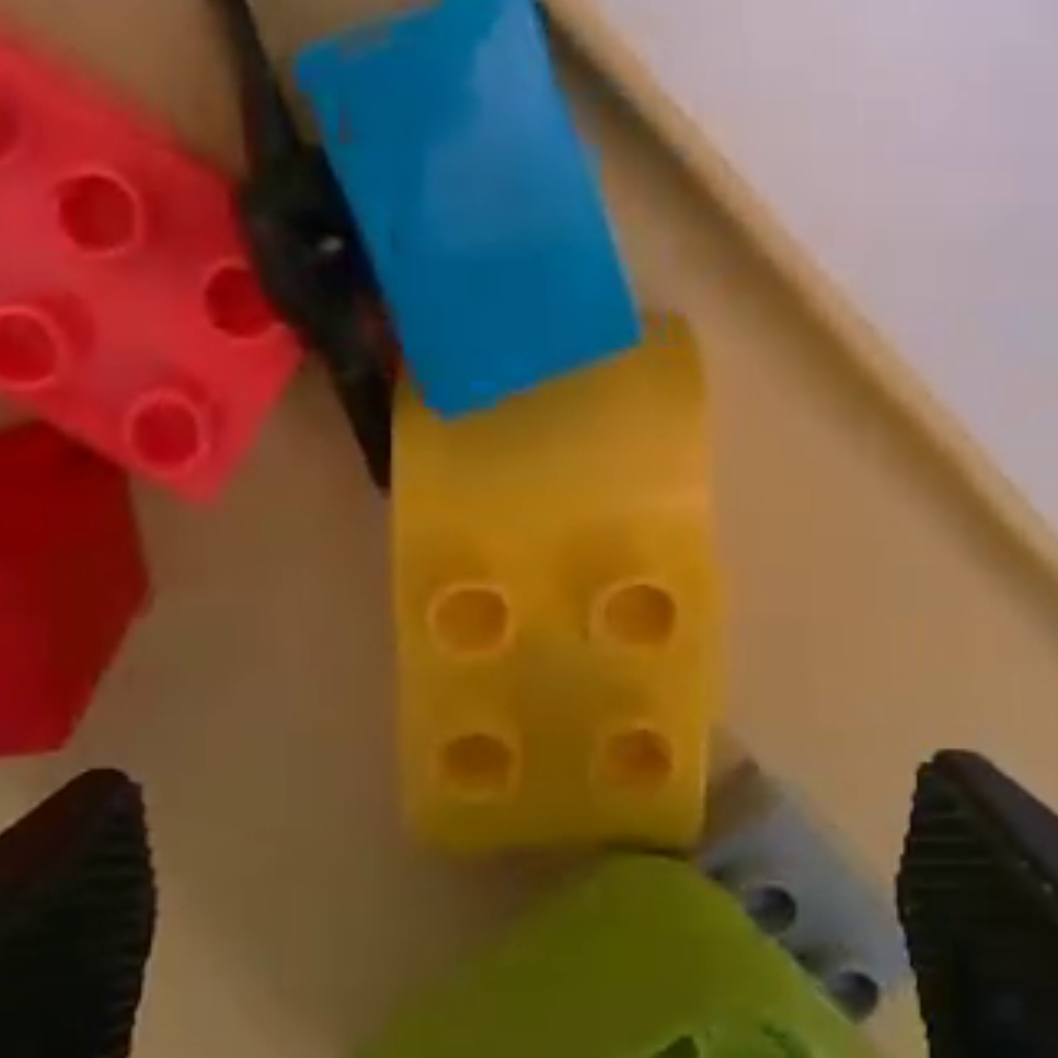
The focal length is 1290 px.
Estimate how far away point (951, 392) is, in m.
0.149
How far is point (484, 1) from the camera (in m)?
0.101
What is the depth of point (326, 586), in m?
0.153
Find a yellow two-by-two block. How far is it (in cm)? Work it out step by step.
Location: (556, 583)
Endpoints: (394, 591), (720, 581)
Span in pixels = sqrt((720 - 394)**2 + (591 - 581)**2) = 326 px
Actual span ~ 3.3 cm
Distance = focal length * actual span / span in pixels = 1290 * 3.3 / 326 = 13.1 cm
